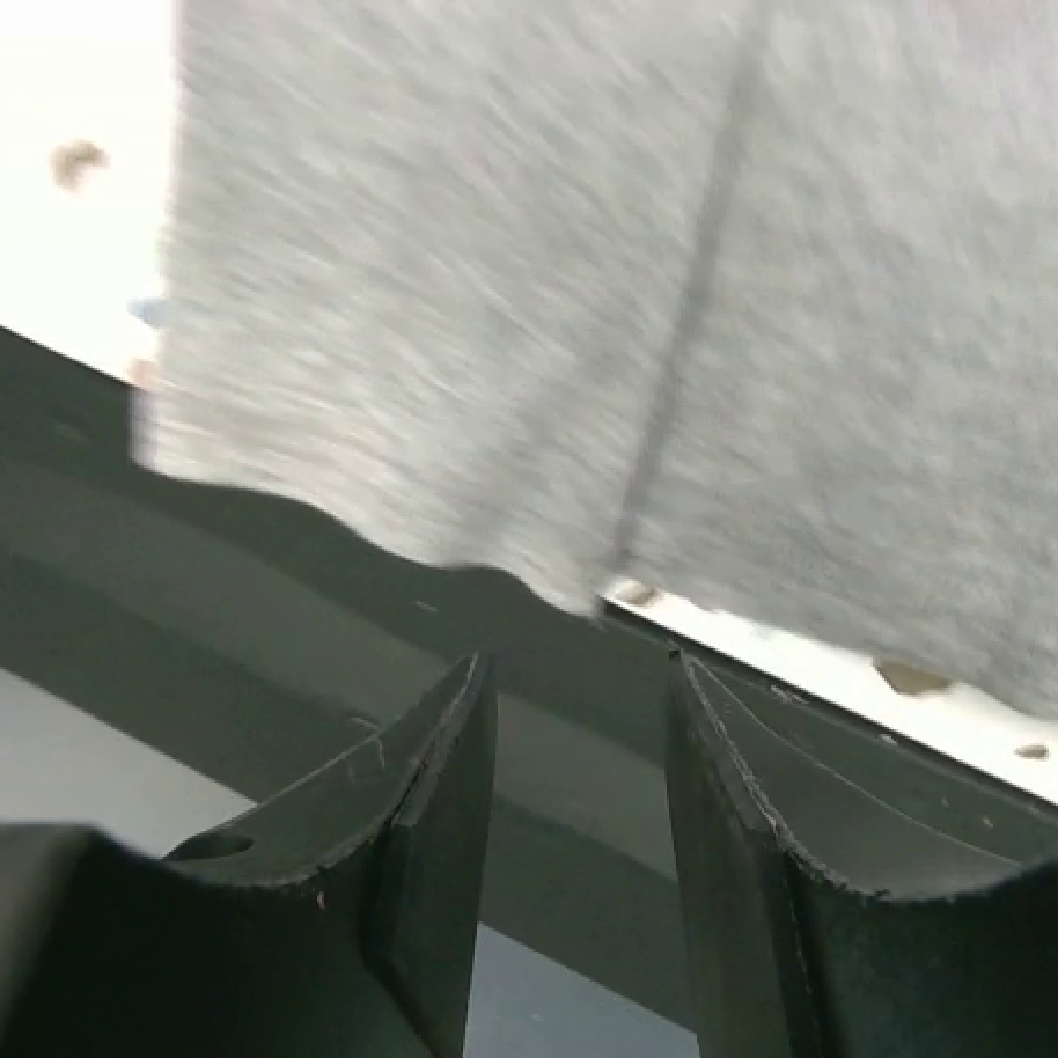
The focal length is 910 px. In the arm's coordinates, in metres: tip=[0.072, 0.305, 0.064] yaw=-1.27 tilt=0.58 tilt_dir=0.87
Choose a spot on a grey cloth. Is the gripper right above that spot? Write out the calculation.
Grey cloth: pixel (869, 325)
Going straight down, the gripper lands at: (671, 553)
Offset right in the picture ≈ 0.037 m
Offset up in the picture ≈ 0.051 m
Picture right, in the arm's axes = (cos(yaw), sin(yaw)) = (cos(-1.27), sin(-1.27)) = (0.296, -0.955)
Picture up, in the arm's axes = (-sin(yaw), cos(yaw)) = (0.955, 0.296)
Move = offset right * picture right + offset up * picture up = 0.037 * (0.296, -0.955) + 0.051 * (0.955, 0.296) = (0.060, -0.020) m
Target = tip + move = (0.072, 0.305) + (0.060, -0.020) = (0.132, 0.285) m
Length of the move = sqrt(0.060^2 + (-0.020)^2) = 0.063 m
Lined up (within 0.02 m)? 0.063 >= 0.02, so no
